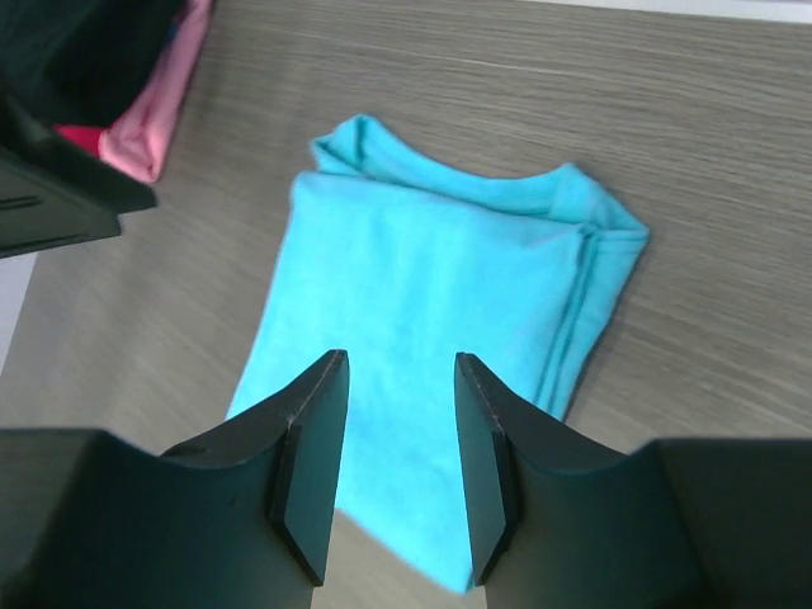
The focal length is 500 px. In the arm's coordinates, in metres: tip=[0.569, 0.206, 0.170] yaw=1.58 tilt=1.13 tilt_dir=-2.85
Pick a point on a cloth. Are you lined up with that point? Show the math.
Cloth: at (415, 260)
Going straight down, the gripper lands at: (528, 376)
Error right in the image ≈ -0.064 m
Error up in the image ≈ 0.068 m
Image right, in the arm's axes = (cos(yaw), sin(yaw)) = (cos(1.58), sin(1.58)) = (-0.009, 1.000)
Image up, in the arm's axes = (-sin(yaw), cos(yaw)) = (-1.000, -0.009)
Move = error right × image right + error up × image up = -0.064 × (-0.009, 1.000) + 0.068 × (-1.000, -0.009) = (-0.067, -0.065) m
Goal = tip + move = (0.569, 0.206) + (-0.067, -0.065) = (0.502, 0.141) m
Distance to move = √((-0.067)² + (-0.065)²) = 0.093 m
Lined up (within 0.02 m)? 0.093 ≥ 0.02, so no
